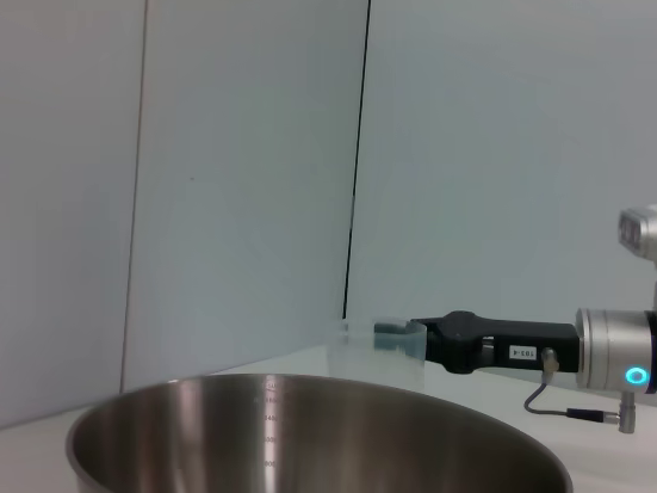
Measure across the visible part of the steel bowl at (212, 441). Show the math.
Actual size ≈ 21.5 cm
Opposite edges: (68, 441), (535, 441)
Size in the image = 535 - 68 = 467 px
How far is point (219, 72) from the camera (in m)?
0.742
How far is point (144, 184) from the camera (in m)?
0.671
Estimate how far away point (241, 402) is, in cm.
42.0
